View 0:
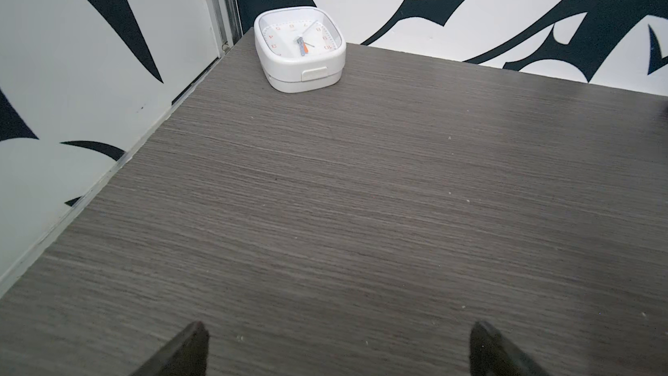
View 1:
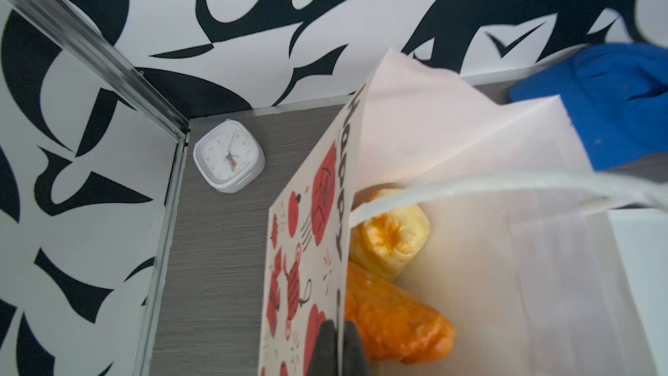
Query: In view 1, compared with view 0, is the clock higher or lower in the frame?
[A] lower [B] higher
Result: [A]
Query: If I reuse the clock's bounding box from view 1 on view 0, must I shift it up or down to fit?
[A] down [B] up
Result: [B]
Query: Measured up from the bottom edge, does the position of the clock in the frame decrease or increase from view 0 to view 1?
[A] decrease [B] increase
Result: [A]
